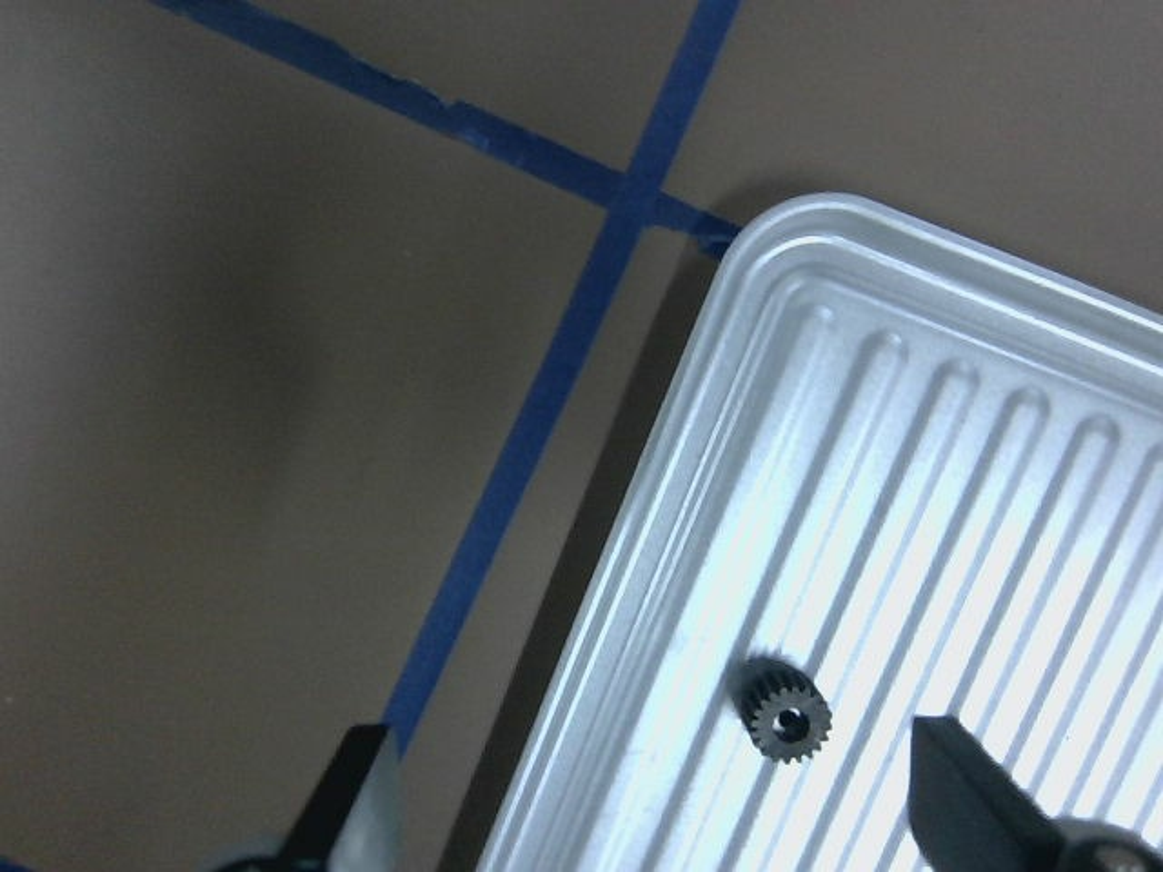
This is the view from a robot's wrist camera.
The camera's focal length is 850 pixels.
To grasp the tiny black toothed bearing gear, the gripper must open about 2 cm.
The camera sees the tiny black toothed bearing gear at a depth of 21 cm.
